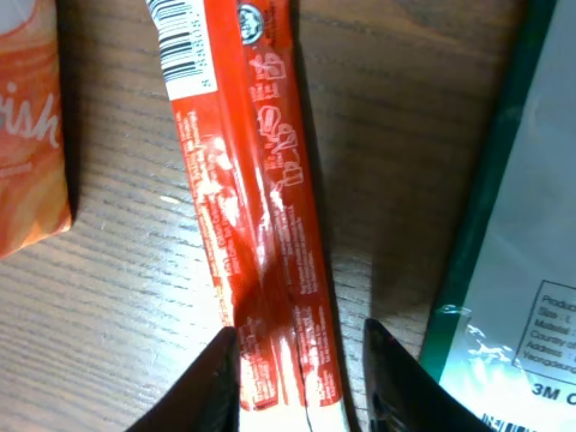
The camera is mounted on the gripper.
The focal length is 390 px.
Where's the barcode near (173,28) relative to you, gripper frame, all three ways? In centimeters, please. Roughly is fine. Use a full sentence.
The hand-frame displacement from the fingertips to the barcode near (173,28) is 2 cm to the left, 7 cm up and 2 cm forward.
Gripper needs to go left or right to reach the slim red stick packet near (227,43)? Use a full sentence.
Measured against the claw, the slim red stick packet near (227,43) lies left.
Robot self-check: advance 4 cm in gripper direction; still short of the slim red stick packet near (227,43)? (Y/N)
N
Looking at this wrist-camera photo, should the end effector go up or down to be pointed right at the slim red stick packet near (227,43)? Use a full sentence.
The gripper, to aim squarely at the slim red stick packet near (227,43), must move in the image up.
